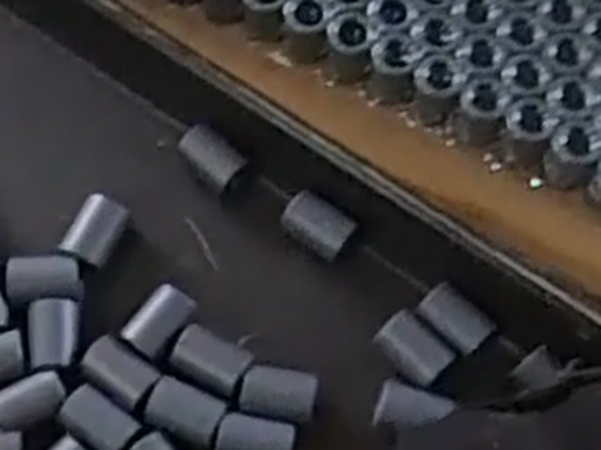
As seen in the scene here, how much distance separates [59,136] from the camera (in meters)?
0.347

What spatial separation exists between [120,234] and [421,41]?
10.4 centimetres

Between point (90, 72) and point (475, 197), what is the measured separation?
12.3 centimetres

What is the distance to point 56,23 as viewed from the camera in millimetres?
355

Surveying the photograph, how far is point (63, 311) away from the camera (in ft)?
1.042

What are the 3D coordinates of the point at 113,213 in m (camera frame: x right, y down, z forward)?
(-0.053, -0.003, 0.328)

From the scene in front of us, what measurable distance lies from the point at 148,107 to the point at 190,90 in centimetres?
1.4

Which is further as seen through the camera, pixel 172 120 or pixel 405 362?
pixel 172 120

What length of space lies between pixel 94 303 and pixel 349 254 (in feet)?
0.244

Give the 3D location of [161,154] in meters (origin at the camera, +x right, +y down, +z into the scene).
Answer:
(-0.042, -0.021, 0.346)

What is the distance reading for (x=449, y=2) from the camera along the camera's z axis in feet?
1.122

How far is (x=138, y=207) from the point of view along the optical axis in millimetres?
341

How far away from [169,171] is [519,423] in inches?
5.54

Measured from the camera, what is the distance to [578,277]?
335 mm

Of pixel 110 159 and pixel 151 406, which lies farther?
pixel 110 159

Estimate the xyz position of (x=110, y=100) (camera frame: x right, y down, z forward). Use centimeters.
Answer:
(-5.8, -3.8, 34.9)

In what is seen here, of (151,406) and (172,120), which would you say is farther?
(172,120)

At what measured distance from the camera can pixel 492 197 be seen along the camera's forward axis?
34.3 cm

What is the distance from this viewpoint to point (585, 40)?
1.112 ft

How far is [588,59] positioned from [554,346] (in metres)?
0.084

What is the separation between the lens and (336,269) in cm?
33.4
